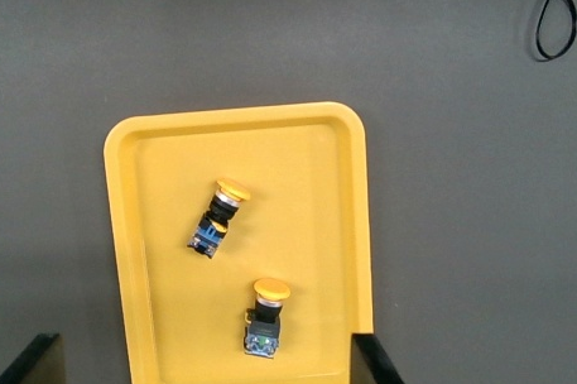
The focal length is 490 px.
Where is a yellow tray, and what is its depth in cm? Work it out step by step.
Position in the image: (163, 253)
Edges: (117, 271), (370, 252)
Size in the image = √((370 − 117)² + (271 − 252)²) = 254 px
Actual size ≈ 26.7 cm
Distance = focal length × actual size / size in the image = 490 × 26.7 / 254 = 51.5 cm
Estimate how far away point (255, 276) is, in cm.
54.3
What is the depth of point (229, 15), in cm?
50.7
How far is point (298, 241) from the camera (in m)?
0.537
